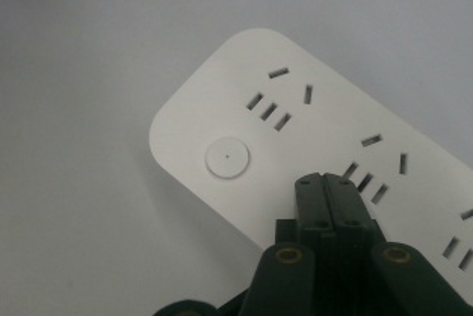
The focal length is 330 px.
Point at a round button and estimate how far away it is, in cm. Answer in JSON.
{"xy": [227, 158], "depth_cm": 11.2}
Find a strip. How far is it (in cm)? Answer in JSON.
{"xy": [432, 182], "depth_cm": 11.5}
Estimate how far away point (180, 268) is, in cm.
13.4
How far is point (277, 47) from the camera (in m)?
0.125
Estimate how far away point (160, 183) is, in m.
0.142
